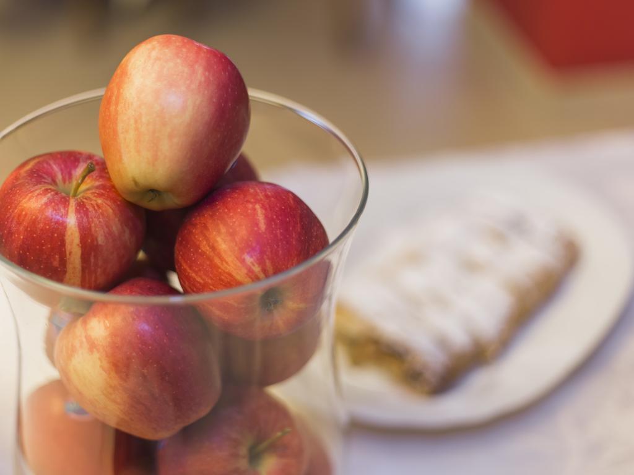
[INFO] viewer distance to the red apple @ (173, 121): 17.3 in
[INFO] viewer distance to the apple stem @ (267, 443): 18.3 in
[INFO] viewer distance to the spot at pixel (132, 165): 17.3 in
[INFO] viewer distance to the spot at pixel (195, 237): 17.5 in
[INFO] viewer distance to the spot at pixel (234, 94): 17.8 in
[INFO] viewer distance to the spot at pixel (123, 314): 16.6 in
